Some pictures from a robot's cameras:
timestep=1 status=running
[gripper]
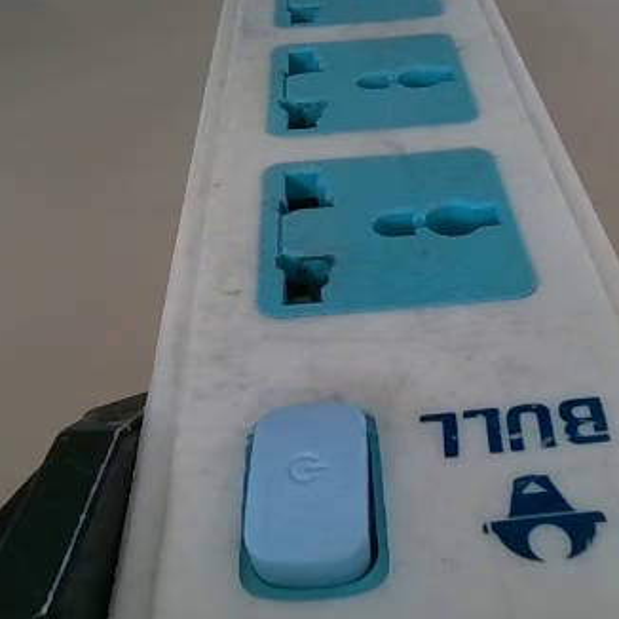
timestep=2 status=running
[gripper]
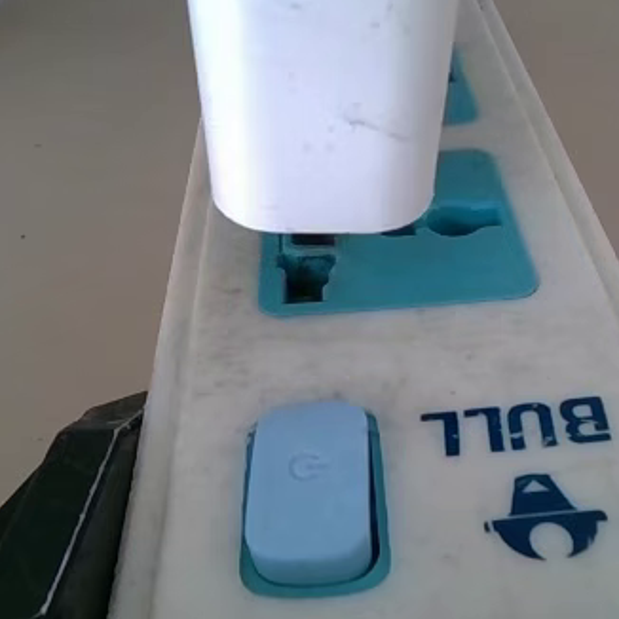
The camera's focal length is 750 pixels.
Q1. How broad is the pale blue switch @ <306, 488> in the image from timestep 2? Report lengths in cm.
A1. 1.1 centimetres

